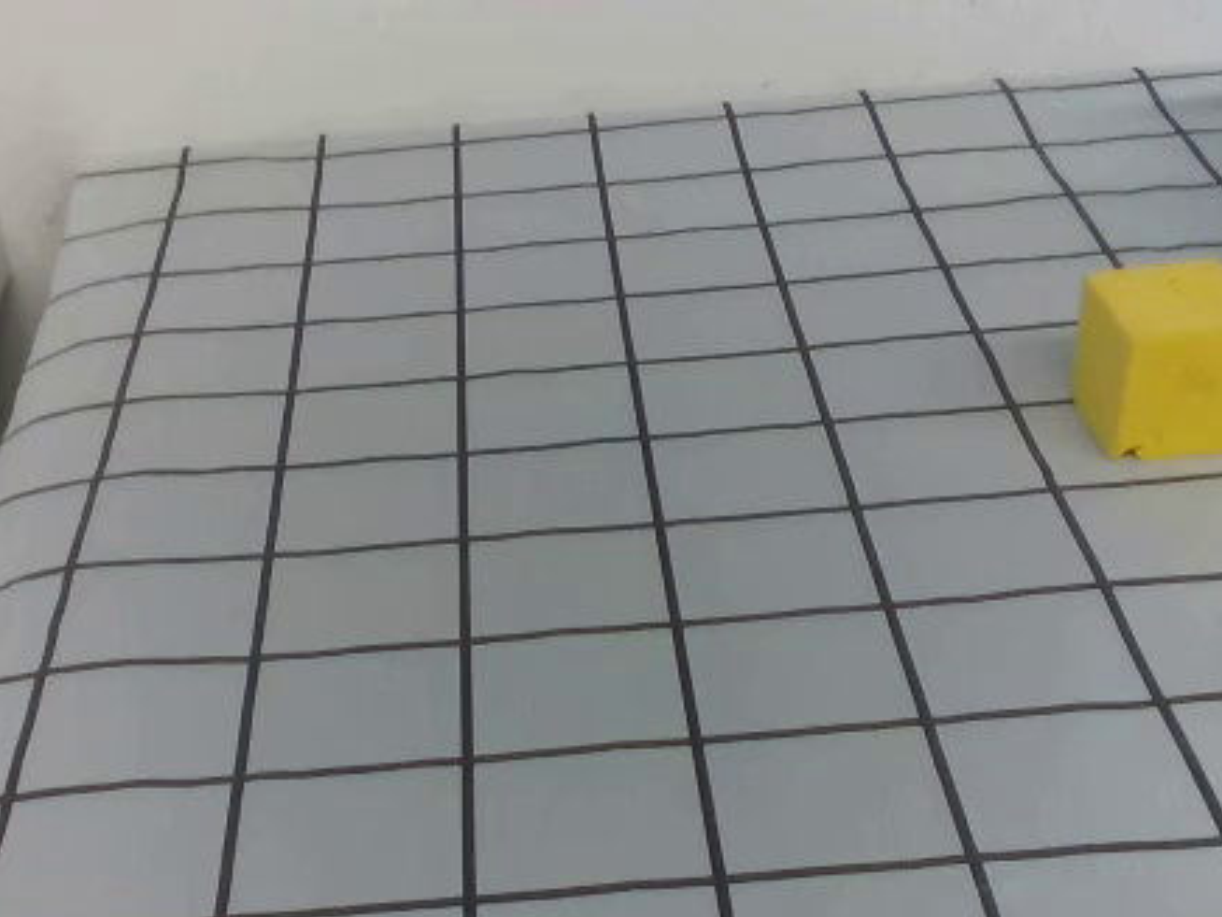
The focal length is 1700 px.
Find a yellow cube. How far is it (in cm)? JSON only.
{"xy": [1172, 357], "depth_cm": 44.4}
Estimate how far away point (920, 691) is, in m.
0.40
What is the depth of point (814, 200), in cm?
61.3
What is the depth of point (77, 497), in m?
0.49
